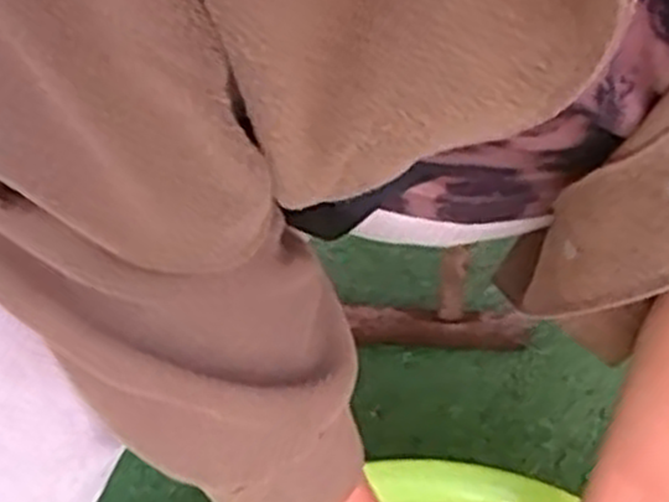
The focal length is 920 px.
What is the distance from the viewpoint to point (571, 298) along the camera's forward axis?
15.01 inches

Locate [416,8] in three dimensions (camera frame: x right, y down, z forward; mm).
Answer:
(18, -55, 218)

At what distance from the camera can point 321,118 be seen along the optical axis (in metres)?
0.263

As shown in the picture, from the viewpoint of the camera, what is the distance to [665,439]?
424mm

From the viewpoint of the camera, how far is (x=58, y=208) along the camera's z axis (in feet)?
0.783

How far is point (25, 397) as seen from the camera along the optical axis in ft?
1.148

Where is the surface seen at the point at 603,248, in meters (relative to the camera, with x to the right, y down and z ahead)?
(0.094, 0.000, 0.336)

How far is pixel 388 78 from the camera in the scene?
0.241 m

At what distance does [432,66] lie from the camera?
9.24 inches

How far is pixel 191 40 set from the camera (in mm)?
206

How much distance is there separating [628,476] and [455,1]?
310 mm

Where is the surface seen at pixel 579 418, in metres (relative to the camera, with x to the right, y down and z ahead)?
(0.212, 0.148, 0.820)

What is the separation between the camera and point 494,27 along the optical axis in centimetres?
22.5
